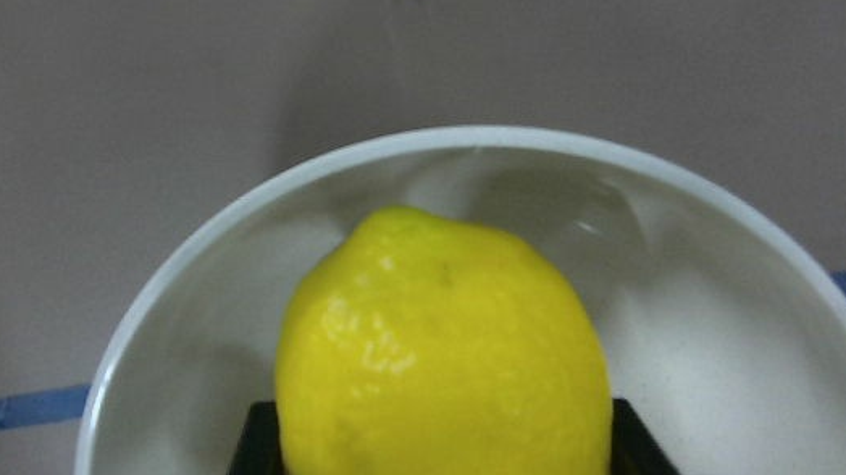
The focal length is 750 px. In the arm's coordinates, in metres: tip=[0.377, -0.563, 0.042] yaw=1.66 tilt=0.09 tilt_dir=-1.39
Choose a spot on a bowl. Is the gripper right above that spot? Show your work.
Bowl: at (754, 372)
Where the gripper would land: (437, 436)
Offset right in the picture: about 0.072 m
Offset up in the picture: about 0.008 m
Picture right, in the arm's axes = (cos(yaw), sin(yaw)) = (cos(1.66), sin(1.66)) = (-0.089, 0.996)
Picture up, in the arm's axes = (-sin(yaw), cos(yaw)) = (-0.996, -0.089)
Move = offset right * picture right + offset up * picture up = 0.072 * (-0.089, 0.996) + 0.008 * (-0.996, -0.089) = (-0.014, 0.071) m
Target = tip + move = (0.377, -0.563) + (-0.014, 0.071) = (0.363, -0.492) m
Length of the move = sqrt((-0.014)^2 + 0.071^2) = 0.072 m
Lined up (within 0.02 m)? 0.072 >= 0.02, so no
